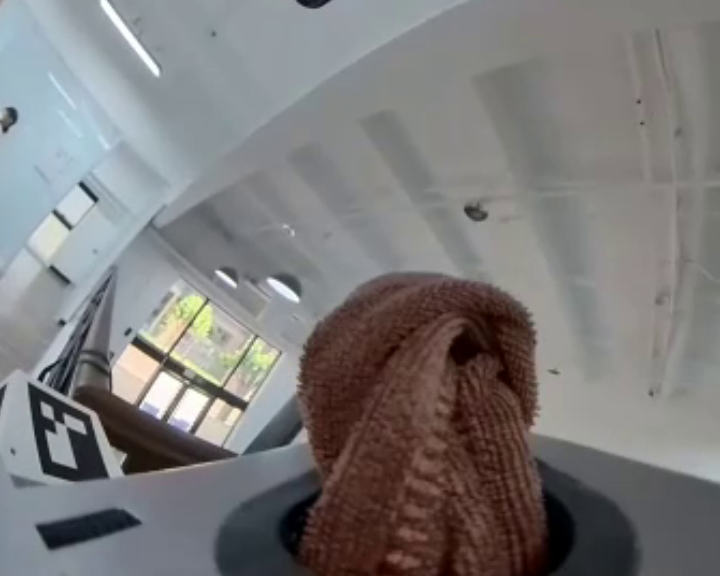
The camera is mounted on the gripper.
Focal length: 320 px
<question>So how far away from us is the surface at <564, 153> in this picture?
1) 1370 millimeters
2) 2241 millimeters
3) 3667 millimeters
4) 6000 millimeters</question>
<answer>2</answer>
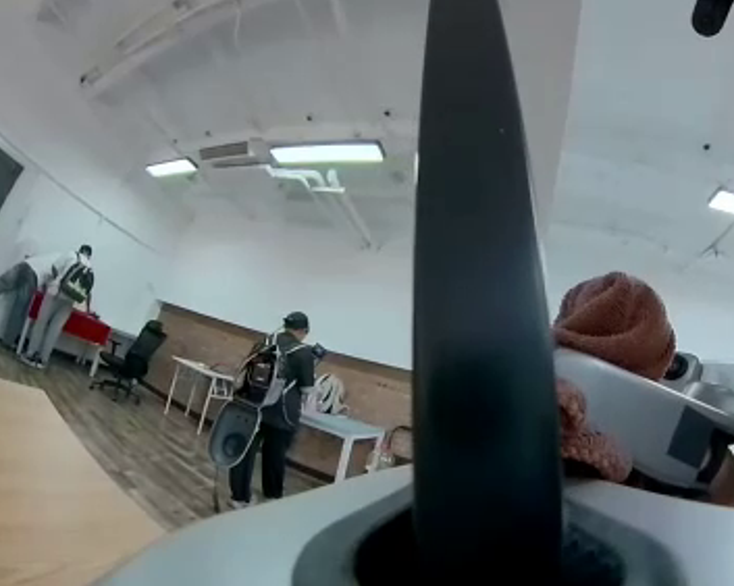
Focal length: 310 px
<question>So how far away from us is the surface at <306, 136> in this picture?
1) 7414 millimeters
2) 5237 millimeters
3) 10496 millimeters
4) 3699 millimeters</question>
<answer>4</answer>
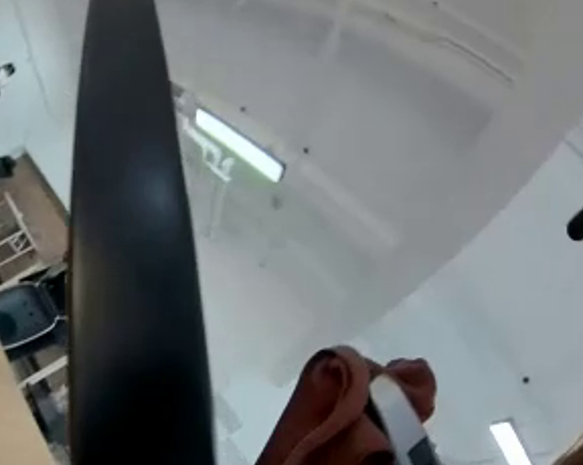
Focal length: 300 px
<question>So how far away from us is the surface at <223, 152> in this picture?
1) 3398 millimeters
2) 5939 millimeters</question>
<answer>1</answer>
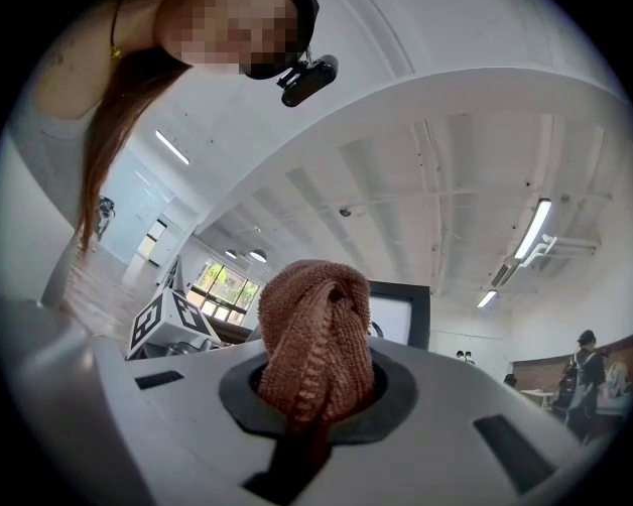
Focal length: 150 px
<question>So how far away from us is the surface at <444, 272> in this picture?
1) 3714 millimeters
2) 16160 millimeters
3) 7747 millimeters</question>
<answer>1</answer>
